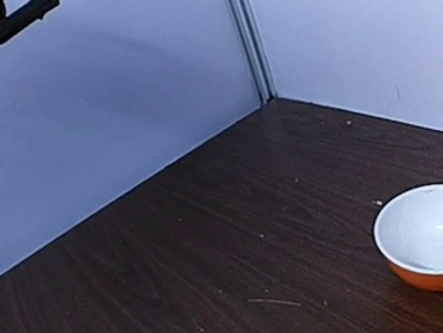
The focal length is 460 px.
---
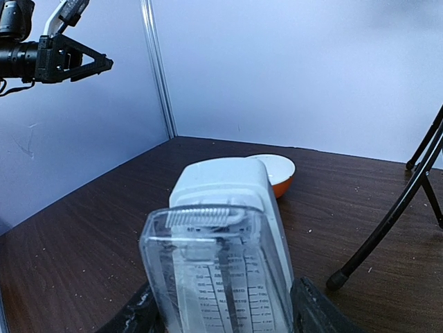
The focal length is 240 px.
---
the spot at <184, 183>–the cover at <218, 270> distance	38 millimetres.
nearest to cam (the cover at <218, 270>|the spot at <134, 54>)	The cover at <218, 270>.
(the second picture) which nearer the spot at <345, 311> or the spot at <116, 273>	The spot at <345, 311>.
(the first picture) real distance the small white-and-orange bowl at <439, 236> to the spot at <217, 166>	372 millimetres.
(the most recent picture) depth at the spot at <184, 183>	92 millimetres.
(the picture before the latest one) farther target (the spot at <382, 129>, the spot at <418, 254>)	The spot at <382, 129>.
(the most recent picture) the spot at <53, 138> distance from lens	548 millimetres.
